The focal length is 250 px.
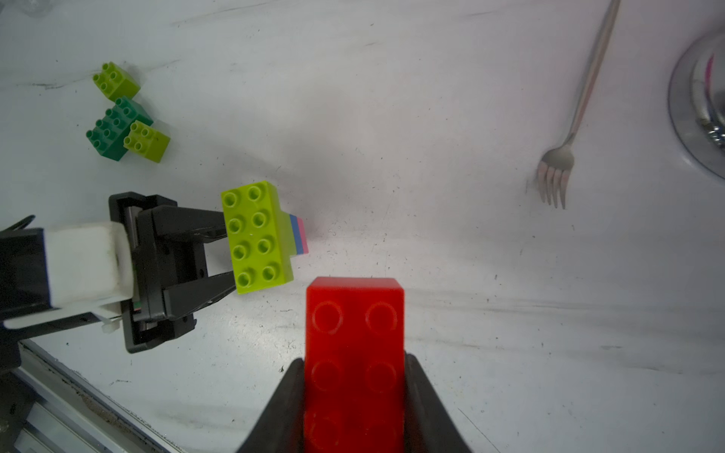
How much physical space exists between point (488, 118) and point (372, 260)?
180 millimetres

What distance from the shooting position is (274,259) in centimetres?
16.5

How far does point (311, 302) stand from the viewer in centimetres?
8.1

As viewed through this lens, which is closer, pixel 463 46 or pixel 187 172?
pixel 463 46

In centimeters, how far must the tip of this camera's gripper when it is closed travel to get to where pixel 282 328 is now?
19.0

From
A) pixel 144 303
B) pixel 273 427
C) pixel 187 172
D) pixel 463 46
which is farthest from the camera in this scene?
pixel 187 172

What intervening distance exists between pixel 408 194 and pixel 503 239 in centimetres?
10.0

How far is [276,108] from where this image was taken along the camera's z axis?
291mm

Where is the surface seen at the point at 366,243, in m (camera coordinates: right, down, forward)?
(0.014, 0.016, 0.261)

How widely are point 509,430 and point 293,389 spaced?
253 mm

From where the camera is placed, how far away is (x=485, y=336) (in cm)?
23.8

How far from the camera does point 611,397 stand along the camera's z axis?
22.0cm

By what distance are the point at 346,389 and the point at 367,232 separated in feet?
0.616

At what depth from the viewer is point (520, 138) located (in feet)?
0.827

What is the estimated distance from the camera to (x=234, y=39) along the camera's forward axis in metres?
0.308

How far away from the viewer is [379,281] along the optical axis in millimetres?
91

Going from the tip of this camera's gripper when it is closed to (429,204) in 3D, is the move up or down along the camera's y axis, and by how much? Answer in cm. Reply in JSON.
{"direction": "up", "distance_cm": 7.2}

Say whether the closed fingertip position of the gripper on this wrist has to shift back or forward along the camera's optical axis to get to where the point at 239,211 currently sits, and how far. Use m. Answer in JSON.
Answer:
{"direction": "forward", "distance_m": 0.073}

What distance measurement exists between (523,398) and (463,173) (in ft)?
0.660

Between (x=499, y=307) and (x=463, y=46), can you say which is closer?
(x=499, y=307)

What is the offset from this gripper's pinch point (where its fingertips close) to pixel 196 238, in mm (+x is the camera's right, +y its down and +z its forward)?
(-130, -41, 115)

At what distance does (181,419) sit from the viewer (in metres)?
0.268

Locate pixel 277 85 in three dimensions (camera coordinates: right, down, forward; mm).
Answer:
(-87, -152, 294)

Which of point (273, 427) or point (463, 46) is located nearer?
point (273, 427)

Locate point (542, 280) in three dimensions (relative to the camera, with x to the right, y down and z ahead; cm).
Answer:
(17.7, 4.7, 23.7)

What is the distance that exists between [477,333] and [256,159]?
0.930 ft

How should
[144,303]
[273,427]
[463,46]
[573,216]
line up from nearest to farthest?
[273,427] → [144,303] → [573,216] → [463,46]
